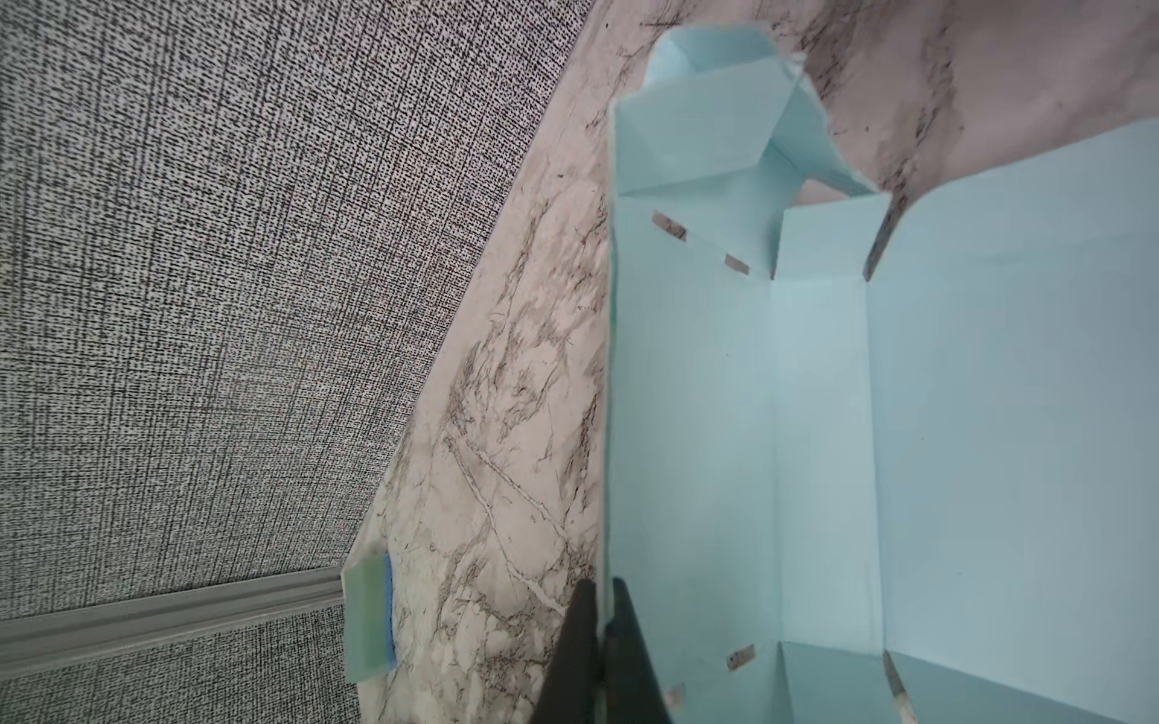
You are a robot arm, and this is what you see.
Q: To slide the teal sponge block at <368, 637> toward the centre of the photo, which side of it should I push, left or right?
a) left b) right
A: a) left
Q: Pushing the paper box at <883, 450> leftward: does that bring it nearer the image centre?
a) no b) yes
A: b) yes
